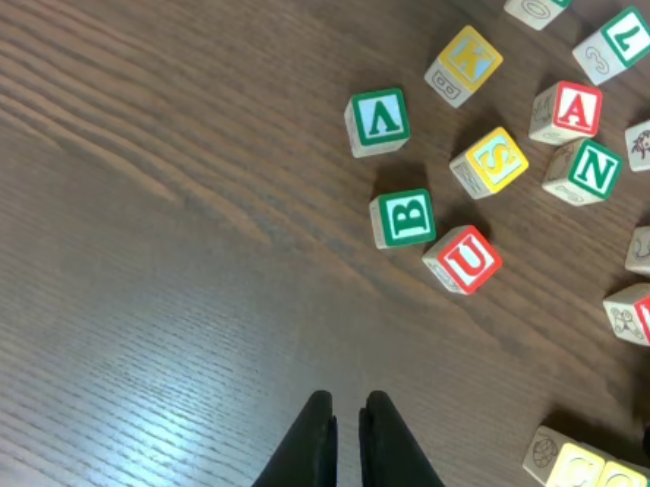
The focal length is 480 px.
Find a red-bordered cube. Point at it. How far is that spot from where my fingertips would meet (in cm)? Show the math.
Where the fingertips would meet: pixel (339, 419), depth ≈ 9.5 cm
Red-bordered cube: pixel (463, 259), depth ≈ 27.7 cm
Ahead = object depth − fingertip depth = 27.7 − 9.5 = 18.2 cm
Right of the fingertips ≈ 7.0 cm
Down from the fingertips ≈ -2.9 cm
Straight-line distance = √(ahead² + right² + down²) = √(18.2² + 7.0² + (-2.9)²) = 19.7 cm
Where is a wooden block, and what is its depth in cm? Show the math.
Location: (469, 60)
Edges: (445, 50), (481, 86)
Apparent size = √((481 − 445)² + (86 − 50)²) = 51 px
Actual size ≈ 3.0 cm
Depth = focal length × actual size ÷ apparent size = 480 × 3.0 ÷ 51 = 28.2 cm
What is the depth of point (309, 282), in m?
0.296
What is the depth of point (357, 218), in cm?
30.1
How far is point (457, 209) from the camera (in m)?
0.309
